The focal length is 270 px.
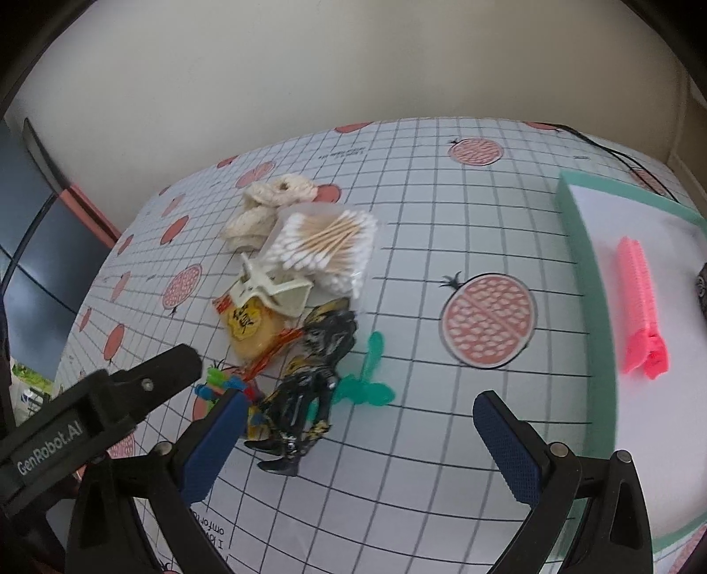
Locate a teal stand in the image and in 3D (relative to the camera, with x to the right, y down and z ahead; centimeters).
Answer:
(366,378), at (0.5, 4.0, 15.8)

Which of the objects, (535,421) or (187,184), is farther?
(187,184)

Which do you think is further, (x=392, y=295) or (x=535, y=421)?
(x=392, y=295)

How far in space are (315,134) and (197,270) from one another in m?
0.294

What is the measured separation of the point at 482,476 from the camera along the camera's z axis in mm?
115

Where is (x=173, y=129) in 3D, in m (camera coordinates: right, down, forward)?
(-0.497, -0.491, 0.482)

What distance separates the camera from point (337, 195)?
0.267m

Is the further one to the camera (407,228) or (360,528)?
(407,228)

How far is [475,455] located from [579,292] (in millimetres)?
132

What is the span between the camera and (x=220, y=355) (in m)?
0.206

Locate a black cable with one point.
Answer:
(610, 150)

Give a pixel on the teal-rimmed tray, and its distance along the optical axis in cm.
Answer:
(579, 247), 14.5 cm

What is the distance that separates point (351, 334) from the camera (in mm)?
150

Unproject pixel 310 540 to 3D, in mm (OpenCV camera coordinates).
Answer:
(-29, 137, 118)

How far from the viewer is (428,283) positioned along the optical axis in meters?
0.184

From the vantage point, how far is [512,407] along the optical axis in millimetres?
128

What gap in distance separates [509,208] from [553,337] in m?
0.121

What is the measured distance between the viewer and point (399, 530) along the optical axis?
0.112 metres

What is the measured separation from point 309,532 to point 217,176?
0.568 meters

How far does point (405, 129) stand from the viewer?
0.314 metres

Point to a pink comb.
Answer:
(641, 305)
